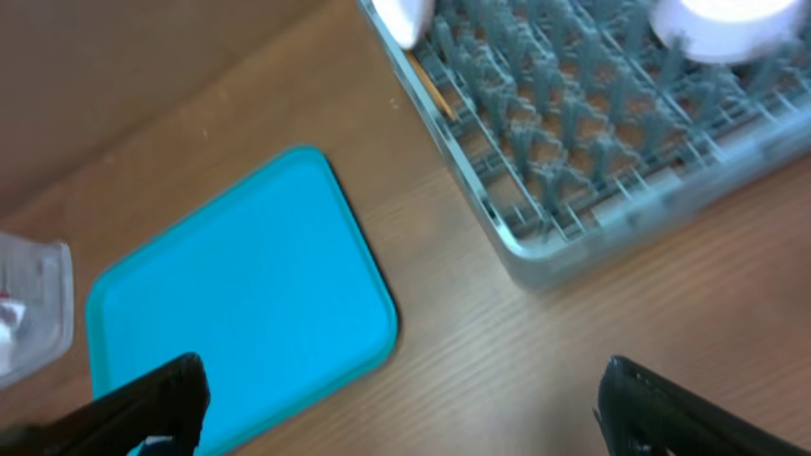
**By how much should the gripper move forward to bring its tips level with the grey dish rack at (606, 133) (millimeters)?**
approximately 354 millimeters

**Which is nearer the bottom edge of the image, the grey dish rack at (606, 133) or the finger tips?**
the finger tips

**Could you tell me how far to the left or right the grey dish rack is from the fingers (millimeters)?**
right 209 millimeters

